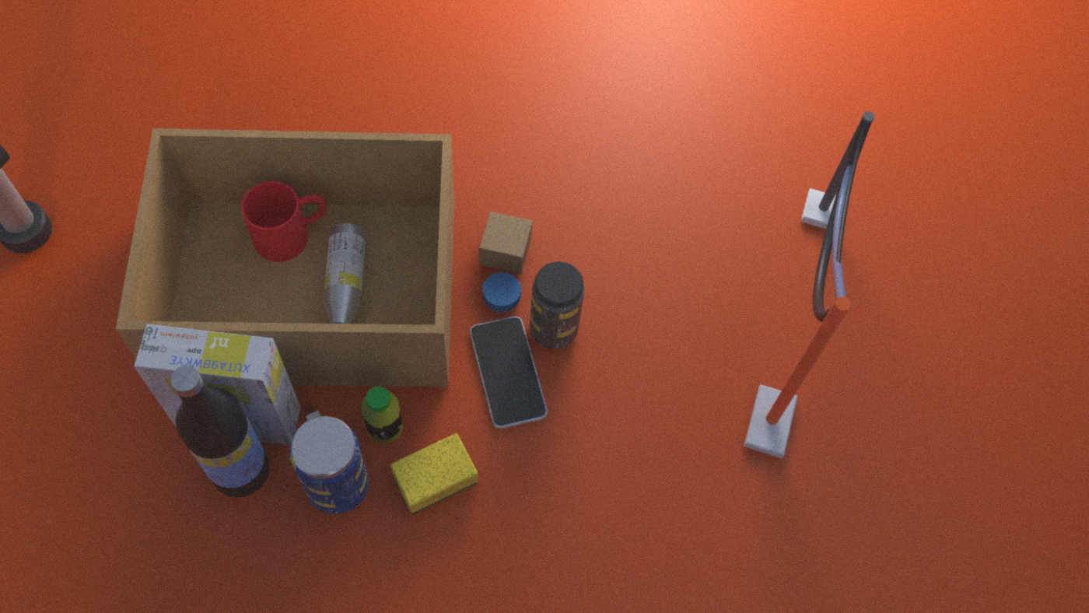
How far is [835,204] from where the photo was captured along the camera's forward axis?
1509mm

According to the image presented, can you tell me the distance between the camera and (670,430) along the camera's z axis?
4.993 feet

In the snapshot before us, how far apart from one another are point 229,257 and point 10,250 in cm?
30.9

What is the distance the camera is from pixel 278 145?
152.4cm

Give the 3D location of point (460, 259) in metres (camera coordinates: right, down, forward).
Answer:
(-0.122, -0.068, 1.629)

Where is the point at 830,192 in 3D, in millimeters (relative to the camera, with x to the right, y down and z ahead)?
(417, -166, 1632)

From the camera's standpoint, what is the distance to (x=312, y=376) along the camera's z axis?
150.3cm

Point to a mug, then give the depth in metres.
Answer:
(275,211), 1.630 metres

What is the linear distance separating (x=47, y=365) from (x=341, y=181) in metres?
0.472

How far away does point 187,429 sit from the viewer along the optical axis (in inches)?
50.16

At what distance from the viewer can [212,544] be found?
4.672ft

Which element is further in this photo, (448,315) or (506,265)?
(506,265)

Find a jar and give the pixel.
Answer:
(329,464)

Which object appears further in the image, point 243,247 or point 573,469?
point 243,247

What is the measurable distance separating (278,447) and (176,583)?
0.689 ft

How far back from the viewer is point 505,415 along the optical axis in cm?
151.2

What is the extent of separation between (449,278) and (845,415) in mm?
577

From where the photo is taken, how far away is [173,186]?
1.567 meters

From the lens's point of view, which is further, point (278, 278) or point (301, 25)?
point (301, 25)
